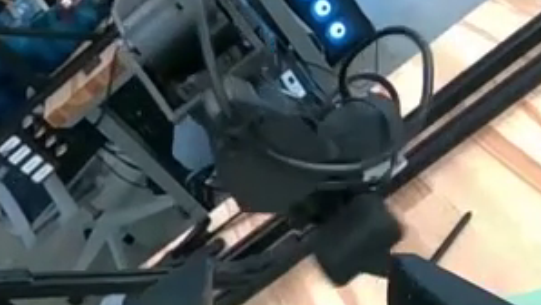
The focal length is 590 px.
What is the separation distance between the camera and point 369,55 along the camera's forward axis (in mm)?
2451

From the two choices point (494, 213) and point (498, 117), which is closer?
point (494, 213)

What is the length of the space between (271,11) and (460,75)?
3.961ft

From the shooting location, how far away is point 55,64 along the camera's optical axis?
1734 millimetres

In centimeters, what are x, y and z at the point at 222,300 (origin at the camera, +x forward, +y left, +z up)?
(68.1, 5.6, -17.3)

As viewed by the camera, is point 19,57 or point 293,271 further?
point 19,57

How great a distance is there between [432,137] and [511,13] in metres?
0.206

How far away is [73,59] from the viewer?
1686 mm

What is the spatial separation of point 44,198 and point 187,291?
1.871m

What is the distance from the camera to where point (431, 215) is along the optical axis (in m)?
0.612

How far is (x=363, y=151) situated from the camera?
422 mm

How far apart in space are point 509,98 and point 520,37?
0.280 feet

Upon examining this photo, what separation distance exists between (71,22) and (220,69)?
1.483 meters

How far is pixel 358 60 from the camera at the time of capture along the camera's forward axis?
2465 millimetres

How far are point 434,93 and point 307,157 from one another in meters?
0.423

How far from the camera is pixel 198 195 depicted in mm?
1828

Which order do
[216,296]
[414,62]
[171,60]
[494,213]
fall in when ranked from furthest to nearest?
[414,62] > [216,296] > [494,213] > [171,60]

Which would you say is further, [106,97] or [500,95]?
[106,97]

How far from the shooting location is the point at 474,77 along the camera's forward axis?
0.680 meters

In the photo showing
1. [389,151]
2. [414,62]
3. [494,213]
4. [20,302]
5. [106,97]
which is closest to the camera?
[389,151]

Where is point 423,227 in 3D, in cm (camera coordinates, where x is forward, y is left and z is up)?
(60.7, -15.7, -7.8)

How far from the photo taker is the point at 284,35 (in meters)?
1.888

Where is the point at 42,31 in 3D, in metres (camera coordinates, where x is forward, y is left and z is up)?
(1.679, 0.646, 0.341)
